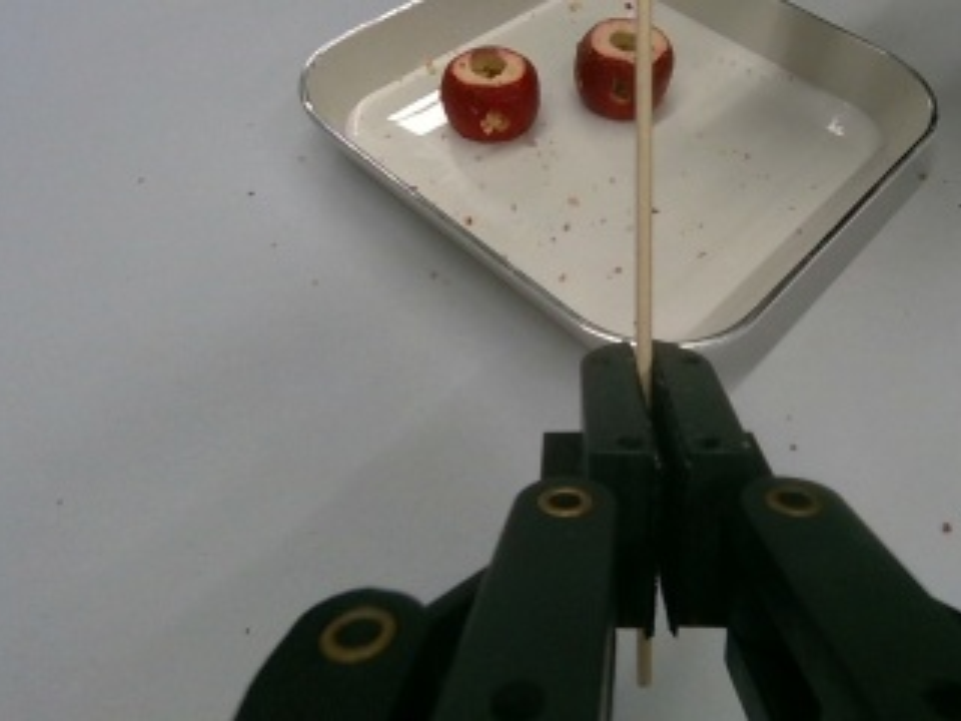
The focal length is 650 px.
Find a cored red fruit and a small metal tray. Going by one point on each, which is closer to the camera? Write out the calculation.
Cored red fruit: pixel (488, 91), depth ~ 18.4 cm
Small metal tray: pixel (797, 112), depth ~ 21.5 cm
Depths: 18.4 < 21.5
Answer: cored red fruit
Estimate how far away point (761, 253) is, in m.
0.181
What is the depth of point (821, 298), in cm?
17.7
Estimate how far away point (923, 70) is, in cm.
23.8
